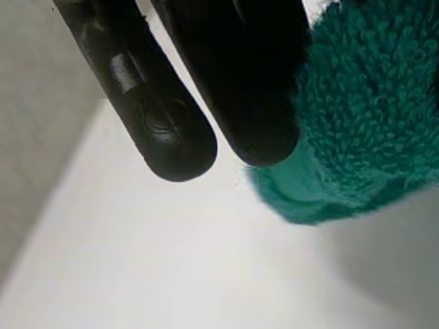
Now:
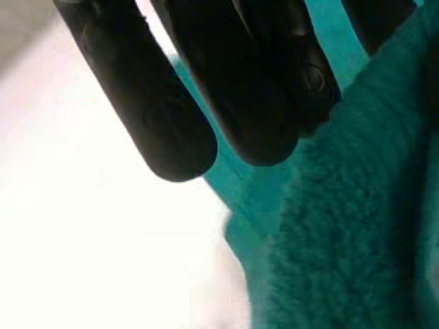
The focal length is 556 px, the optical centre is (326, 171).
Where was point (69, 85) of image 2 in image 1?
[77, 292]
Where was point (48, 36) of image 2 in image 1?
[40, 231]
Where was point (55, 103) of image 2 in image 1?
[69, 316]
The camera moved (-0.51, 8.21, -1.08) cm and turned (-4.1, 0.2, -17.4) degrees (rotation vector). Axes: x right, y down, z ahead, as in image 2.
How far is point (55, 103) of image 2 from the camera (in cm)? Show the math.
In image 1: (69, 316)
Lens distortion: small
With the camera's turn undone = (69, 316) rotated by (4.1, -0.2, 17.4) degrees = (44, 193)
Disparity in y = 193 - 103 = 90 px
Pixels from centre = 193 - 171 = 22 px
Depth = (focal length × move down - pixels from centre × move ahead) / disparity = (556 × 8.21 - 22 × (-1.08)) / 90 = (4564.76 - (-23.76)) / 90 = 4588.52 / 90 = 51.0 cm
